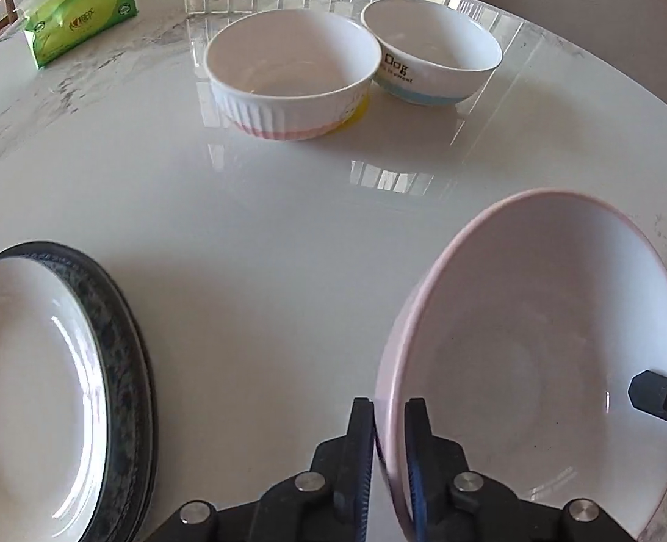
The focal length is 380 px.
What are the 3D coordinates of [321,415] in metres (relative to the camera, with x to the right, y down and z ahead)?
(-0.008, 0.075, 0.186)

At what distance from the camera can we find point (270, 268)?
21.6 cm

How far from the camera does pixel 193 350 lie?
0.633ft

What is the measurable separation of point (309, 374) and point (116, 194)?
18.0 centimetres

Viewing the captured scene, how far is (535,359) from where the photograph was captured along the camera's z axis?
16.9 centimetres

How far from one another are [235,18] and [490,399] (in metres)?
0.41

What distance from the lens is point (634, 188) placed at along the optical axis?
294 mm

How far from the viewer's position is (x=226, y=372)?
190mm

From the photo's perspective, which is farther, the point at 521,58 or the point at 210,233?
the point at 521,58

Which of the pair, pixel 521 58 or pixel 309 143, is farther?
pixel 521 58

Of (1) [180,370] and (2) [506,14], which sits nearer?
(1) [180,370]

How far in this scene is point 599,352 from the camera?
6.27 inches

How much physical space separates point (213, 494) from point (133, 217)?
0.568ft

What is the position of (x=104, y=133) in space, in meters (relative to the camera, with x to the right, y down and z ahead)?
(-0.188, -0.113, 0.247)

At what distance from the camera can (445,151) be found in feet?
0.88

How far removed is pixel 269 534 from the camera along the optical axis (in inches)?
2.23

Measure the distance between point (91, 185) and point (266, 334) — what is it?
17.4cm
